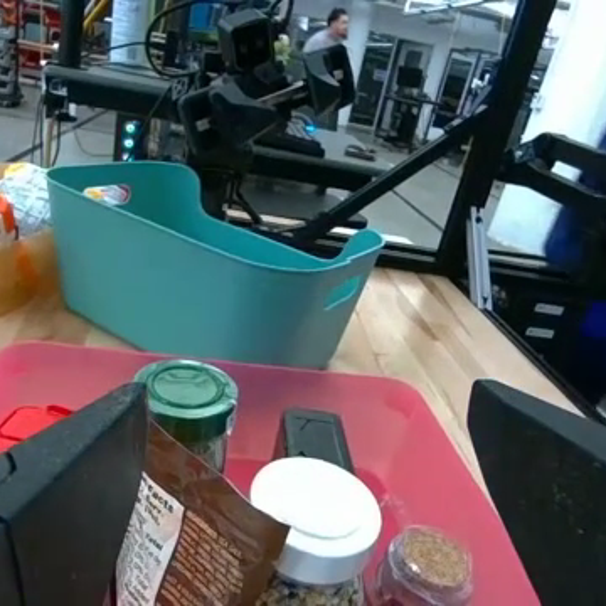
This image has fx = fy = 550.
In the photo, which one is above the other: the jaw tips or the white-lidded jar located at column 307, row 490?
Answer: The jaw tips.
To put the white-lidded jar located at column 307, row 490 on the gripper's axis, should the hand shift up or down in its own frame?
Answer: Down.
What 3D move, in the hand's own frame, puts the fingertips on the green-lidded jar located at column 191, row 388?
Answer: Left: 3.9 cm, down: 5.3 cm and forward: 10.5 cm.
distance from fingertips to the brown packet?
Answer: 8.0 cm.
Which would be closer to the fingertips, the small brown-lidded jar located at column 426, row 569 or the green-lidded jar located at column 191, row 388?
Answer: The green-lidded jar.
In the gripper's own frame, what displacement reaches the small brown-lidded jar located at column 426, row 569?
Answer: Right: 5.9 cm, down: 12.5 cm and forward: 7.9 cm.
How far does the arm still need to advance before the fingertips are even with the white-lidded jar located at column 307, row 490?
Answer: 5.6 cm.
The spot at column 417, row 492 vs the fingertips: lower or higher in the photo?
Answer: Lower.
